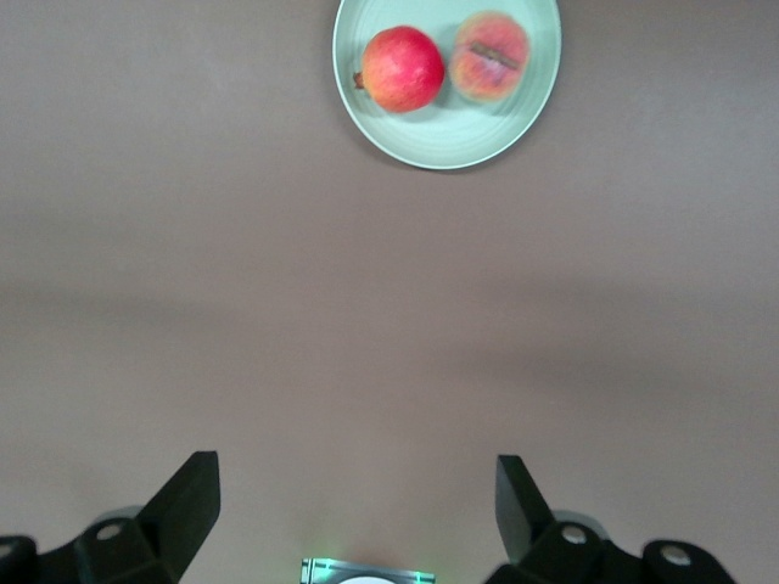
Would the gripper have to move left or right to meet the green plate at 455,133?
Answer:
right
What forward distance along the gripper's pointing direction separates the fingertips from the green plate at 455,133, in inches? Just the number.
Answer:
14.5
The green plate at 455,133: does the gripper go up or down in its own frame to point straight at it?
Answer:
up
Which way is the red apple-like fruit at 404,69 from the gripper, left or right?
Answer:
right
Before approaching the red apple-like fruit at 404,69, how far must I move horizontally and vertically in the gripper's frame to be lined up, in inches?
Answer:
right: 1.0, then up: 9.3
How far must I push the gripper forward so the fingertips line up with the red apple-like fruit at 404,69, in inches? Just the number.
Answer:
12.1
